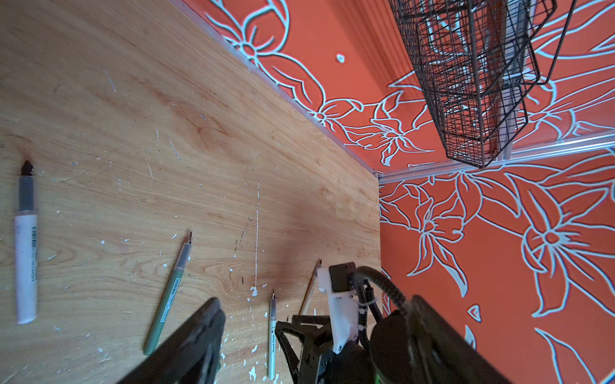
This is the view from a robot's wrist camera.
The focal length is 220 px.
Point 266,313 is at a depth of 35.8 cm.
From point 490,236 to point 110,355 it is 88.0 cm.
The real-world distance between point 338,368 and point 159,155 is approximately 32.0 cm.
